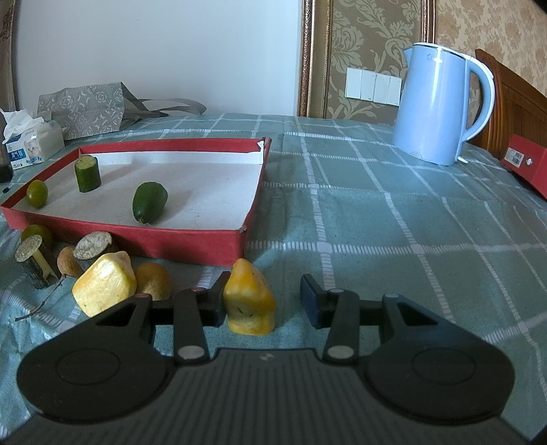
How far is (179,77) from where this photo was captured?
0.700 m

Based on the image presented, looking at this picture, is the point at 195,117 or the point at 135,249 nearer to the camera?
the point at 135,249

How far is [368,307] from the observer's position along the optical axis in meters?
0.085

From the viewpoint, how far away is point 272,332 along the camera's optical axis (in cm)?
14.2

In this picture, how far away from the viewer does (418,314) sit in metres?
0.070

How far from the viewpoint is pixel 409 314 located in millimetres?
73

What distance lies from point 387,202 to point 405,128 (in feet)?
0.848

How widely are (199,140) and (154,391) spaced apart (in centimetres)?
32.8

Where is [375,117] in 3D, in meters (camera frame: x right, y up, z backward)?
(0.326, 0.296, -0.669)

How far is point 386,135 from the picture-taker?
0.516 metres

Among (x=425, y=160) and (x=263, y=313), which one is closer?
(x=263, y=313)

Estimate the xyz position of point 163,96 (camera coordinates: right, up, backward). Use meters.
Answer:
(-0.341, 0.402, -0.732)

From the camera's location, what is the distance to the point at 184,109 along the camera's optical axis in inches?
22.73

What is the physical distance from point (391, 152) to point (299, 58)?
1.225 feet

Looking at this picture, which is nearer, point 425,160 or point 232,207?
point 232,207

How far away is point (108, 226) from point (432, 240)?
0.290 meters

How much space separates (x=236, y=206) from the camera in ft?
0.820

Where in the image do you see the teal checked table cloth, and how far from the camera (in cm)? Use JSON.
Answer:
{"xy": [393, 219], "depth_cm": 24.4}
